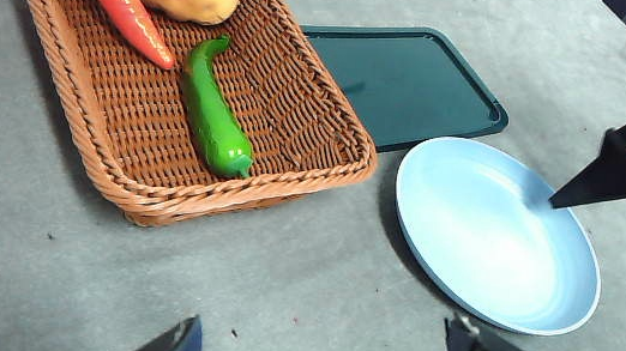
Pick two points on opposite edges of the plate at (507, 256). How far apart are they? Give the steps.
True size ~ 19.5 cm
Opposite edges: (410, 152), (582, 324)
Size in pixels = sqrt((582 - 410)**2 + (324 - 152)**2) = 243 px
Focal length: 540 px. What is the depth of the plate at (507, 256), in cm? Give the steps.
Distance from the camera = focal length * true size / size in pixels = 540 * 19.5 / 243 = 43.3 cm
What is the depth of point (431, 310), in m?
0.404
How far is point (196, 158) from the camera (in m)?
0.383
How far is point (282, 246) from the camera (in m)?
0.383
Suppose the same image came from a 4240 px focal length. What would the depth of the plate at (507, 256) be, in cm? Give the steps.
Distance from the camera = focal length * true size / size in pixels = 4240 * 19.5 / 243 = 340.2 cm
